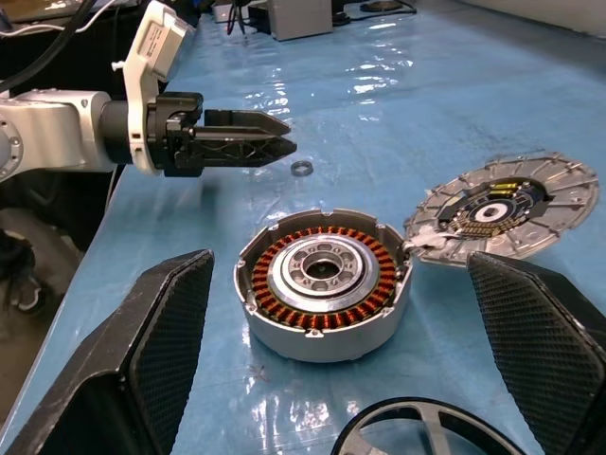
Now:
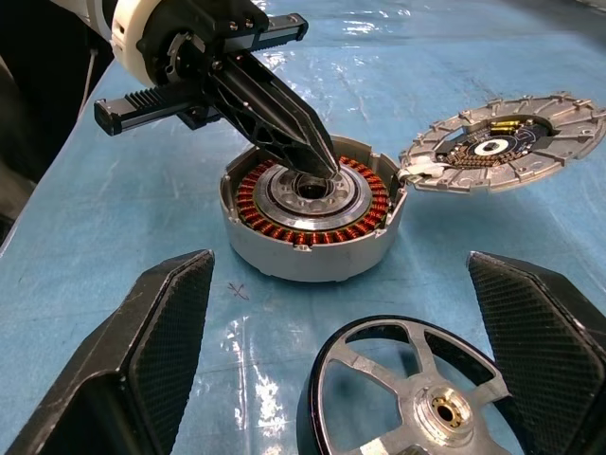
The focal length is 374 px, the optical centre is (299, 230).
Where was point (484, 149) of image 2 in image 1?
[484, 214]
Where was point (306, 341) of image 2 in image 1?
[326, 423]
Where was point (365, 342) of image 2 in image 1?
[383, 423]
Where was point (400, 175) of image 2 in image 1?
[404, 247]
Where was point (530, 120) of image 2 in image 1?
[527, 183]
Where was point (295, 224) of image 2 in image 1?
[307, 306]
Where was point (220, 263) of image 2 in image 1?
[240, 346]
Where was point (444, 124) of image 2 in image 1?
[445, 188]
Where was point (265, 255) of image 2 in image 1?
[281, 339]
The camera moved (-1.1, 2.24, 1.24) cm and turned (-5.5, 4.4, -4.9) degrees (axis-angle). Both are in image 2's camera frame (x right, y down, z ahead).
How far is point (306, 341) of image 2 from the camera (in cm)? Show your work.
In image 1: (326, 423)
Lens distortion: small
With the camera's turn undone = (326, 423) rotated by (5.5, -4.4, 4.9) degrees = (282, 380)
Disparity in y = 380 − 341 = 39 px
Pixels from centre = 380 − 230 = 150 px
Depth = (focal length × move down − pixels from centre × move ahead) / disparity = (374 × 2.24 − 150 × 1.24) / 39 = (837.76 − 186) / 39 = 651.76 / 39 = 16.7 cm
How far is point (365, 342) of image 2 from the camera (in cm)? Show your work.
In image 1: (383, 423)
Lens distortion: small
With the camera's turn undone = (383, 423) rotated by (5.5, -4.4, 4.9) degrees = (336, 382)
Disparity in y = 382 − 342 = 40 px
Pixels from centre = 382 − 230 = 152 px
Depth = (focal length × move down − pixels from centre × move ahead) / disparity = (374 × 2.24 − 152 × 1.24) / 40 = (837.76 − 188.48) / 40 = 649.28 / 40 = 16.2 cm
